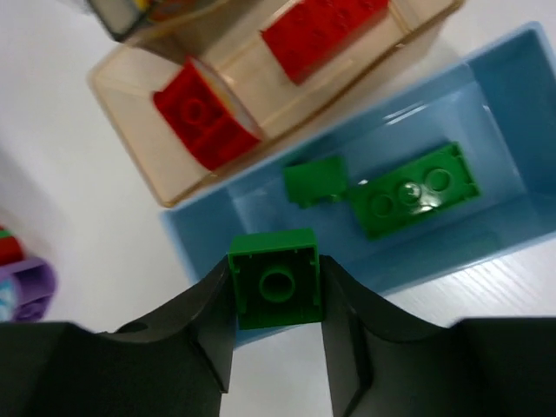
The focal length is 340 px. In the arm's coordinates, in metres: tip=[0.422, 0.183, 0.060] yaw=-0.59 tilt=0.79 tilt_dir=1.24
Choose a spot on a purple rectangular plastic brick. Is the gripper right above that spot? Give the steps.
Purple rectangular plastic brick: pixel (31, 275)
Going straight down, the gripper lands at: (277, 262)
Gap right in the image ≈ -0.216 m
Gap up in the image ≈ -0.037 m
Image right, in the arm's axes = (cos(yaw), sin(yaw)) = (cos(-0.59), sin(-0.59)) = (0.831, -0.556)
Image up, in the arm's axes = (-sin(yaw), cos(yaw)) = (0.556, 0.831)
Move = gap right × image right + gap up × image up = -0.216 × (0.831, -0.556) + (-0.037) × (0.556, 0.831) = (-0.200, 0.089) m
Goal = tip + move = (0.422, 0.183) + (-0.200, 0.089) = (0.222, 0.272) m
Length of the move = √((-0.200)² + 0.089²) = 0.219 m
Lined up (within 0.02 m)? 0.219 ≥ 0.02, so no
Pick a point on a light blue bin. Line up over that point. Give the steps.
Light blue bin: pixel (491, 103)
Going straight down, the gripper lands at: (277, 262)
Gap right in the image ≈ 0.100 m
Gap up in the image ≈ 0.075 m
Image right, in the arm's axes = (cos(yaw), sin(yaw)) = (cos(-0.59), sin(-0.59)) = (0.831, -0.556)
Image up, in the arm's axes = (-sin(yaw), cos(yaw)) = (0.556, 0.831)
Move = gap right × image right + gap up × image up = 0.100 × (0.831, -0.556) + 0.075 × (0.556, 0.831) = (0.125, 0.007) m
Goal = tip + move = (0.422, 0.183) + (0.125, 0.007) = (0.547, 0.190) m
Length of the move = √(0.125² + 0.007²) = 0.125 m
Lined up before the move (within 0.02 m)? 0.125 ≥ 0.02, so no
